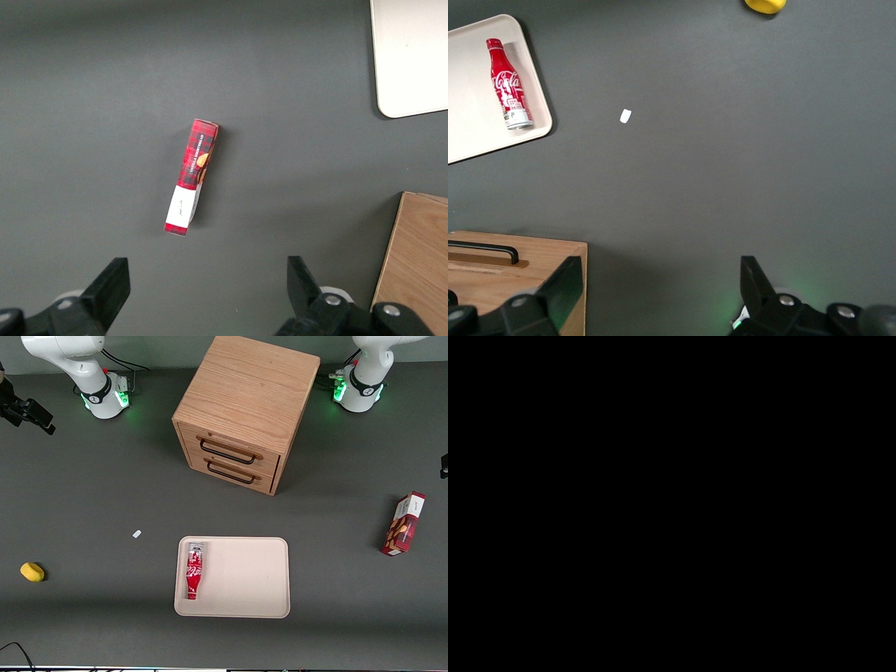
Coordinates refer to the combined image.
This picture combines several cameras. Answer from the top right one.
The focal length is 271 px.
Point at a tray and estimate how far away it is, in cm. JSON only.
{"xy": [469, 142], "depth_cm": 62.3}
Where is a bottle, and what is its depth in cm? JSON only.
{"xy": [507, 82], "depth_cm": 56.2}
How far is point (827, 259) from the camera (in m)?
0.636
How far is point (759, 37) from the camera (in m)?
0.572
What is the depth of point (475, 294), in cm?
43.6
